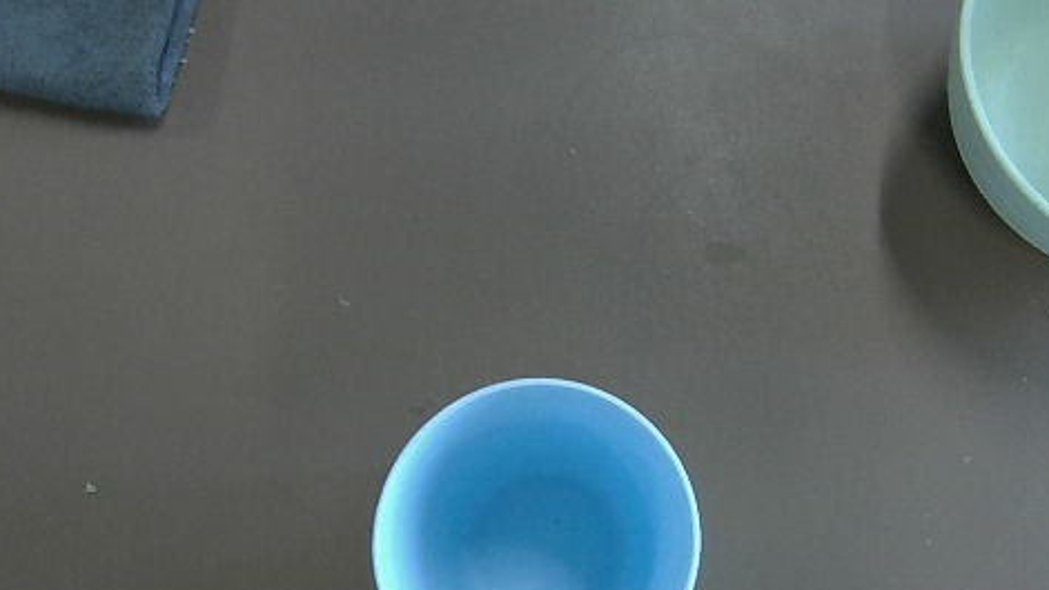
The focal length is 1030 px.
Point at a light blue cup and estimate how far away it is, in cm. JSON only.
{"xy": [540, 517], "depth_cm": 32.4}
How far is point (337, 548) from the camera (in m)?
0.323
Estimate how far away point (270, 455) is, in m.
0.328
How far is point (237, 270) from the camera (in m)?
0.341
